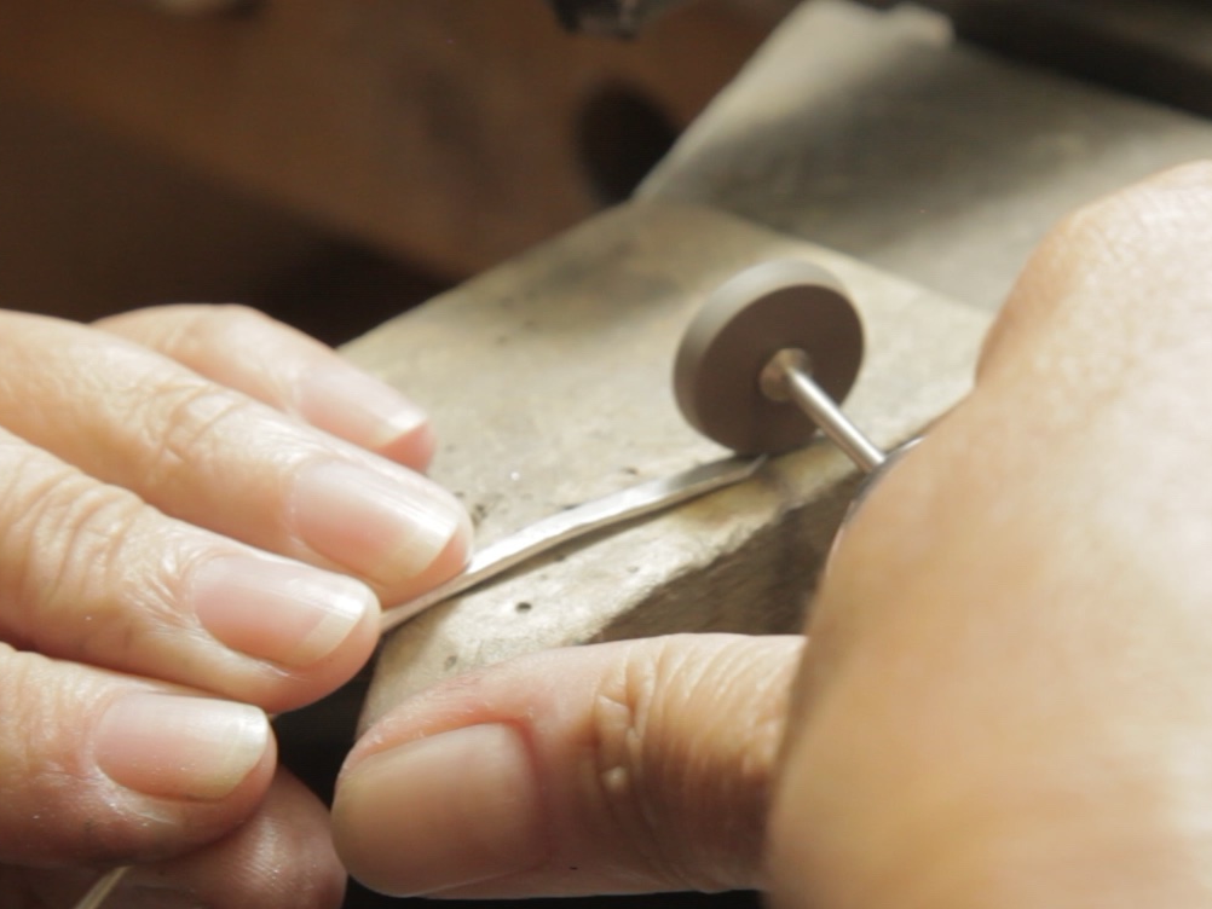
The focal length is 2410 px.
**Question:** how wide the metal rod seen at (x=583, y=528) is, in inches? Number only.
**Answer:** 0.1

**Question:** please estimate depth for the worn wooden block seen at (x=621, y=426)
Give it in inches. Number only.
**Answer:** 9.6

